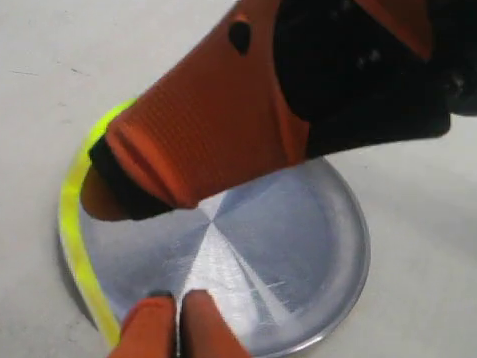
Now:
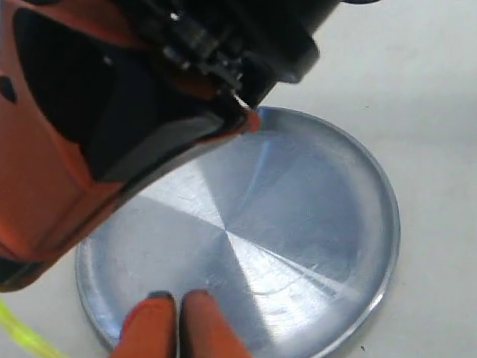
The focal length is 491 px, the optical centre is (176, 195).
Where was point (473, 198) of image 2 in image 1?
[430, 277]
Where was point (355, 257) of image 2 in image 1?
[319, 288]
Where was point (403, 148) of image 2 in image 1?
[386, 213]
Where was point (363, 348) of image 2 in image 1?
out of view
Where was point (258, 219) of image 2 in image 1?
[244, 224]
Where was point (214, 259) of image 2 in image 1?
[193, 243]
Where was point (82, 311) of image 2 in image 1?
[53, 243]
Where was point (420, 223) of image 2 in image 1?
[381, 281]
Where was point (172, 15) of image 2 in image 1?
moved
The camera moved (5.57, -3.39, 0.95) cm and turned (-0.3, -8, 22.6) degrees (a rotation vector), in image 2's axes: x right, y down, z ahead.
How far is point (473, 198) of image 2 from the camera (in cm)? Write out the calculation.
In image 1: (430, 277)
Lens distortion: small
Without the rotation = (430, 277) rotated by (0.3, 8, -22.6) degrees = (536, 154)
Parallax in x = 536 - 473 = 63 px
Pixels from centre = 536 - 176 = 360 px
Depth = (focal length * move right - pixels from centre * move ahead) / parallax = (491 * 5.57 - 360 * 0.95) / 63 = (2734.87 - 342) / 63 = 2392.87 / 63 = 38.0 cm
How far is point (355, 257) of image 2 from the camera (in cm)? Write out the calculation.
In image 1: (319, 288)
Lens distortion: small
Without the rotation = (319, 288) rotated by (0.3, 8, -22.6) degrees = (422, 211)
Parallax in x = 422 - 355 = 67 px
Pixels from centre = 422 - 176 = 246 px
Depth = (focal length * move right - pixels from centre * move ahead) / parallax = (491 * 5.57 - 246 * 0.95) / 67 = (2734.87 - 233.7) / 67 = 2501.17 / 67 = 37.3 cm
